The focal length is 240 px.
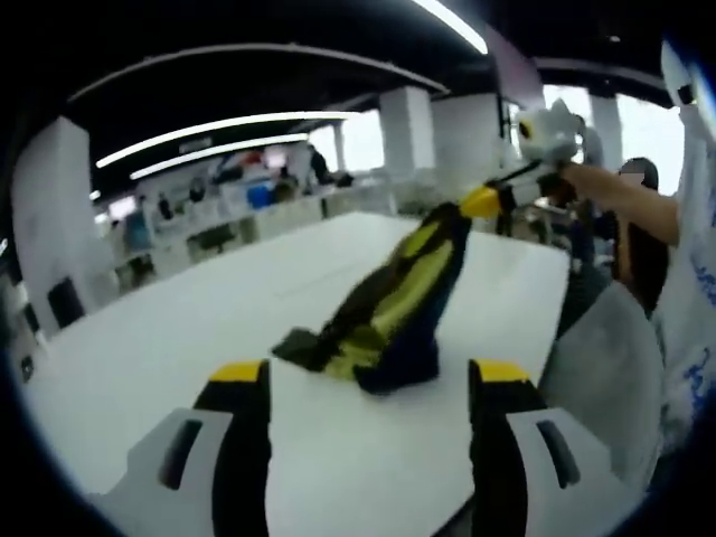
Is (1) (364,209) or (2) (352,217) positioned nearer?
(2) (352,217)

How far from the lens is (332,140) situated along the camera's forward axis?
261.43 inches

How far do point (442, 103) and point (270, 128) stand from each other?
494.3cm

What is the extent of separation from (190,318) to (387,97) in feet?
16.457

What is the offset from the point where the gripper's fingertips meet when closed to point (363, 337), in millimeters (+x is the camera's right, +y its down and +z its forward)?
(-2, 55, 197)

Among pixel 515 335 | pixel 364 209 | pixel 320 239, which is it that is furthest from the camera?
pixel 364 209

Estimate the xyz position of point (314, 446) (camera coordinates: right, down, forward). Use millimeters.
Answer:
(-64, 231, 226)

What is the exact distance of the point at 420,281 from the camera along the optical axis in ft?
0.915

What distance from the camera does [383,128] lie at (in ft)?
14.519

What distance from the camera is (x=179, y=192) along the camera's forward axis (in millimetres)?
5394

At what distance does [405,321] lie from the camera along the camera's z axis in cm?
28.5

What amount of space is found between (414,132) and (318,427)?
15.619 ft

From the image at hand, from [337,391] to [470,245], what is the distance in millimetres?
658

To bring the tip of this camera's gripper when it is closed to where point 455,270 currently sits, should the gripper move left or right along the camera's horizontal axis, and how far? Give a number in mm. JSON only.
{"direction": "right", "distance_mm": 110}

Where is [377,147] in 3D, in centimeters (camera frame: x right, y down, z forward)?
(29.1, -300.2, 575.0)

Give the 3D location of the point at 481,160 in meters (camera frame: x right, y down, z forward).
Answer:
(2.476, -2.172, 4.369)

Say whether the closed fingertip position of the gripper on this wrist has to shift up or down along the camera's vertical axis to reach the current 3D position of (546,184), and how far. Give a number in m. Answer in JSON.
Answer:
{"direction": "up", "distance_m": 0.136}

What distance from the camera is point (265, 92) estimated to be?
11.145 ft

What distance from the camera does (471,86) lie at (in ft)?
12.136

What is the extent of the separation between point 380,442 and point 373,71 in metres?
4.715

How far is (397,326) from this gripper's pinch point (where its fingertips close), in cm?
17.2

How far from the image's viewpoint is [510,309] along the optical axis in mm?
428

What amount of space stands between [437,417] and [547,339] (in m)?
0.256

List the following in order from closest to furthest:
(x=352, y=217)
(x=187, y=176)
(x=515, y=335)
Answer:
(x=515, y=335)
(x=352, y=217)
(x=187, y=176)

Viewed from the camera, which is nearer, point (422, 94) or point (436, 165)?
point (422, 94)

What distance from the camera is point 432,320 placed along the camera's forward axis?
287mm

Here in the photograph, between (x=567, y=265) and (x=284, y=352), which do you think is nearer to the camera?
(x=284, y=352)
